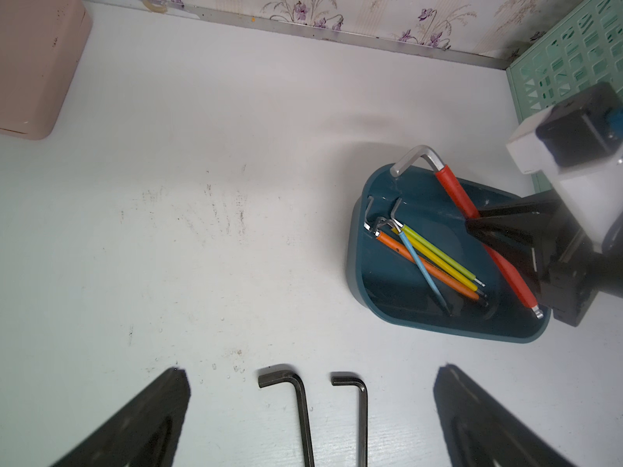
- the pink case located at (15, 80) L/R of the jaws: Left.
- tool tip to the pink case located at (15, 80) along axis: 9.2 inches.
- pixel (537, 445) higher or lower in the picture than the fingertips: Lower.
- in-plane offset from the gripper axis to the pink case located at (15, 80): 11.7 inches left, then 3.8 inches up.
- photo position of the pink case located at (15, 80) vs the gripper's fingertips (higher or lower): Higher.
